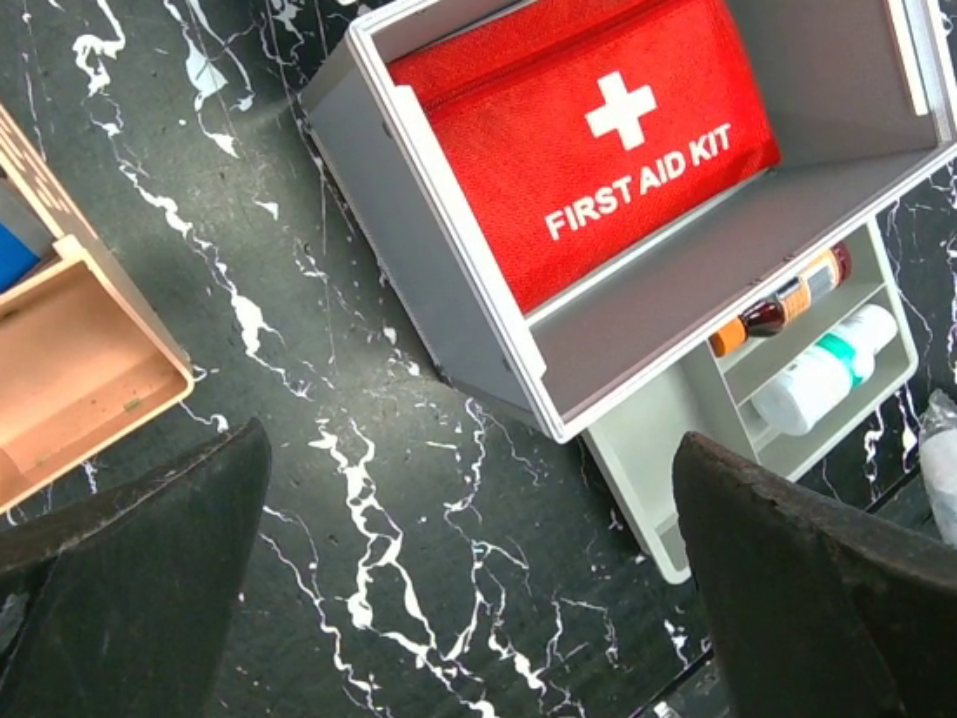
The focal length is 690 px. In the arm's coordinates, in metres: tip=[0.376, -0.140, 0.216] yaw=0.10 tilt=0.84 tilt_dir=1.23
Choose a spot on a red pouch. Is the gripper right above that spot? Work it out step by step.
Red pouch: at (594, 112)
Spot straight below the gripper: (299, 341)
Error right in the picture ≈ 0.138 m
Error up in the picture ≈ 0.110 m
Picture right, in the arm's axes = (cos(yaw), sin(yaw)) = (cos(0.10), sin(0.10)) = (0.995, 0.100)
Picture up, in the arm's axes = (-sin(yaw), cos(yaw)) = (-0.100, 0.995)
Move = error right × picture right + error up × picture up = 0.138 × (0.995, 0.100) + 0.110 × (-0.100, 0.995) = (0.126, 0.123) m
Goal = tip + move = (0.376, -0.140) + (0.126, 0.123) = (0.502, -0.017) m
Distance to move = √(0.126² + 0.123²) = 0.176 m
Lined up (within 0.02 m)? 0.176 ≥ 0.02, so no
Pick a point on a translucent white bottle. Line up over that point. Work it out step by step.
Translucent white bottle: at (794, 400)
Spot straight below the gripper: (299, 341)
Error right in the picture ≈ 0.279 m
Error up in the picture ≈ -0.044 m
Picture right, in the arm's axes = (cos(yaw), sin(yaw)) = (cos(0.10), sin(0.10)) = (0.995, 0.100)
Picture up, in the arm's axes = (-sin(yaw), cos(yaw)) = (-0.100, 0.995)
Move = error right × picture right + error up × picture up = 0.279 × (0.995, 0.100) + (-0.044) × (-0.100, 0.995) = (0.282, -0.016) m
Goal = tip + move = (0.376, -0.140) + (0.282, -0.016) = (0.658, -0.156) m
Distance to move = √(0.282² + (-0.016)²) = 0.282 m
Already lined up (within 0.02 m)? 0.282 ≥ 0.02, so no
